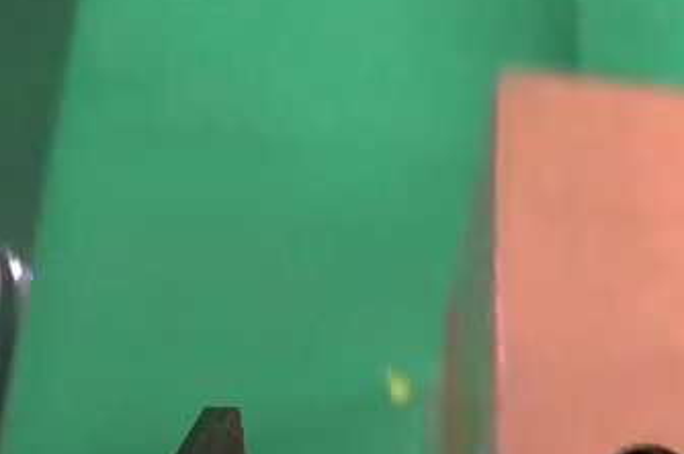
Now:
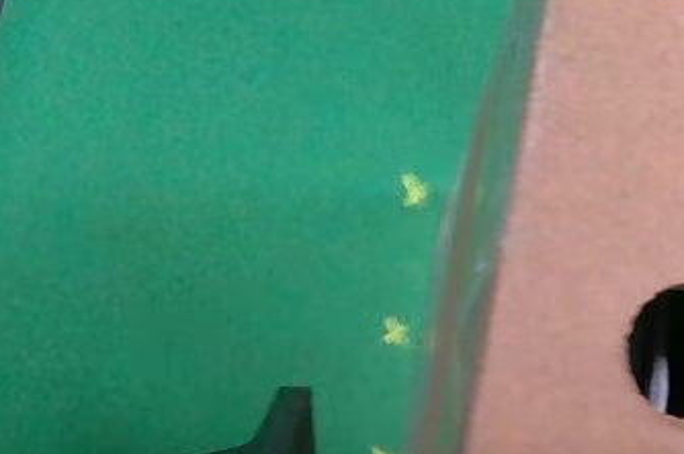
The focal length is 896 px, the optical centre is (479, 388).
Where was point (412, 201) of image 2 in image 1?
[397, 394]
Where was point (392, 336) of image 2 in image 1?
out of view
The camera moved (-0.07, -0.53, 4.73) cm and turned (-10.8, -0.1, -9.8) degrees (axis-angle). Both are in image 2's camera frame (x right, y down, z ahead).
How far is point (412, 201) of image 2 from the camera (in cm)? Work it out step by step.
Same point in image 1: (397, 394)
Lens distortion: small
Corrected for the turn = (397, 394) rotated by (10.8, 0.1, 9.8) degrees = (412, 210)
Shift in y = 210 − 201 = 9 px, too small to triangulate
Depth ≈ 39.2 cm
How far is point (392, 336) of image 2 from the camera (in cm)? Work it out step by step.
Same point in image 1: out of view, so can't triangulate
Depth ≈ 38.7 cm
